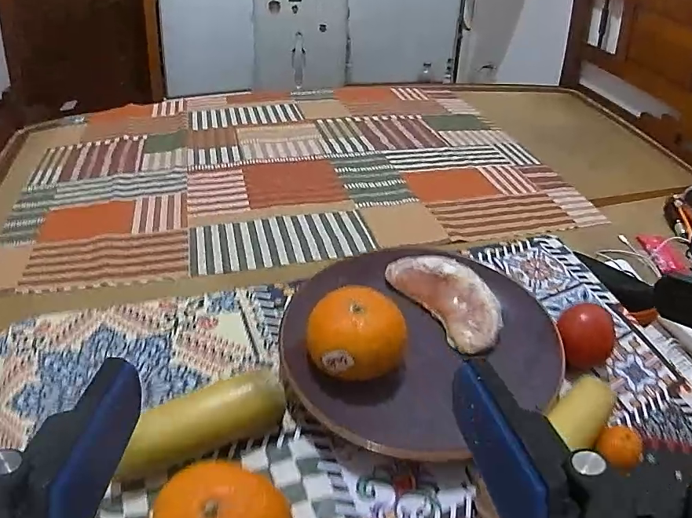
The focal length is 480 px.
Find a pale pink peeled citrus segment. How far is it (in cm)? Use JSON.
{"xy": [447, 300], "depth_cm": 33.9}
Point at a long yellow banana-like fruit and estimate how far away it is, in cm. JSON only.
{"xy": [203, 422], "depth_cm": 25.0}
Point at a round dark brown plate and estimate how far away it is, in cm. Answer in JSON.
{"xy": [423, 406], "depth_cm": 27.8}
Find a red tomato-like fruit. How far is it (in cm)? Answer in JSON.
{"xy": [588, 333], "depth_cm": 28.6}
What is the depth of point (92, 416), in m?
0.086
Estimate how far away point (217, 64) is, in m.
2.053
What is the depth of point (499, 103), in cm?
134.3
